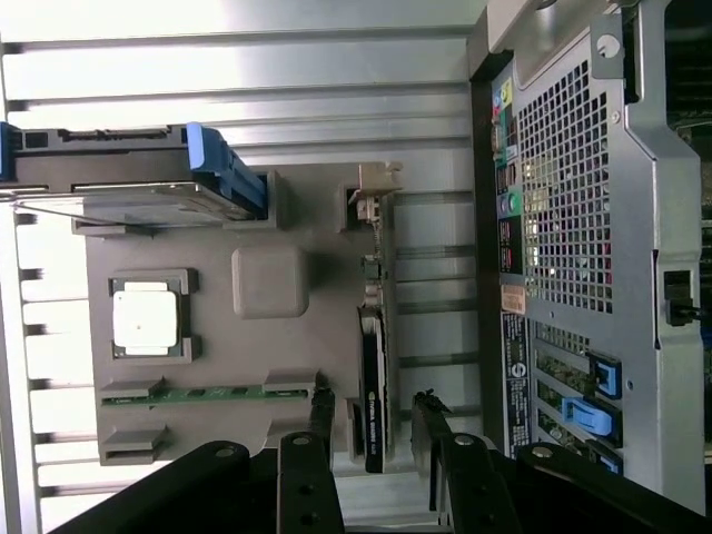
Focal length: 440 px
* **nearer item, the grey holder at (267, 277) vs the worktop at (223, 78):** The grey holder
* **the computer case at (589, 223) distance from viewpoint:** 19.5 centimeters
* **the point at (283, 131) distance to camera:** 31.5 centimeters
